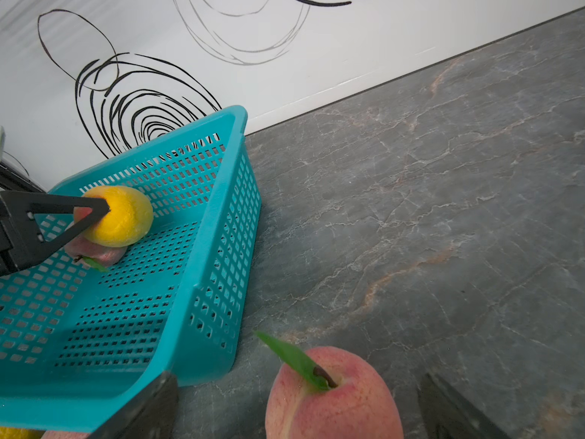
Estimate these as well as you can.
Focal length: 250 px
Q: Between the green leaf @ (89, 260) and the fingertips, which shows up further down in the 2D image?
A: the fingertips
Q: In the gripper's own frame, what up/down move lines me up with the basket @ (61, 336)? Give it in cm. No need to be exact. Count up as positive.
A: -20
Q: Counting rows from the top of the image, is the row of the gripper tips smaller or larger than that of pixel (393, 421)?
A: smaller
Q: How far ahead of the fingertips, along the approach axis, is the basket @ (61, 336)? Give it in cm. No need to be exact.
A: 16
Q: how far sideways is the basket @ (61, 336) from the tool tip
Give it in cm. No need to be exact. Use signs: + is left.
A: 31
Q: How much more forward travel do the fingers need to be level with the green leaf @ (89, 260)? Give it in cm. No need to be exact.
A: 21
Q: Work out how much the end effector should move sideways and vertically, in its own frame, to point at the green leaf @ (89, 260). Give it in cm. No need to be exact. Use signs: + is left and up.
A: 29, -12
